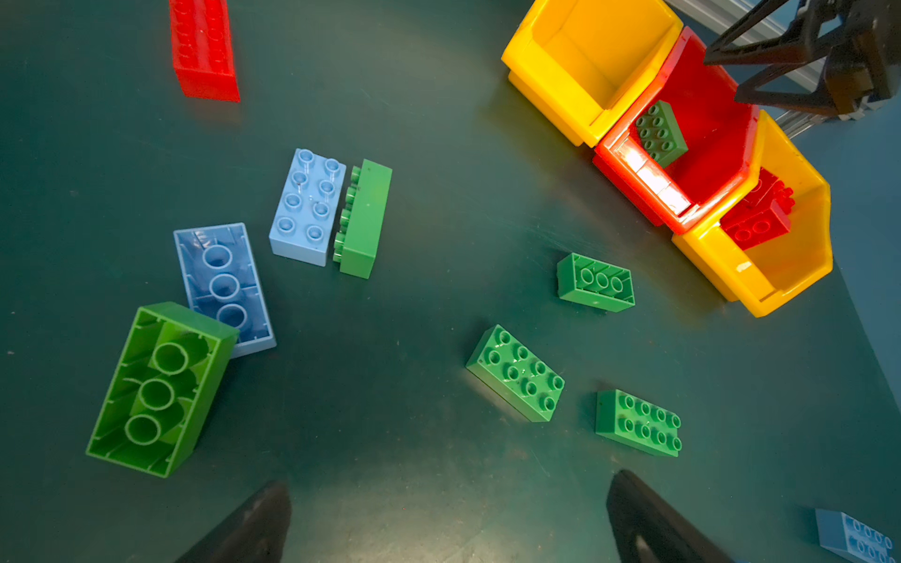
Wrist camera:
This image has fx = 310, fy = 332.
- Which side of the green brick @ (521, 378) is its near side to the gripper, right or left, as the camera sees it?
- Left.
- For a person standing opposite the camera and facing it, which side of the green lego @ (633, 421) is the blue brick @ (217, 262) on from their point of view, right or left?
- Right.
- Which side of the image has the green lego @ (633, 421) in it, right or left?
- Right.
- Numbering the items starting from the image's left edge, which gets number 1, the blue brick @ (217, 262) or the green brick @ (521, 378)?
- The blue brick.
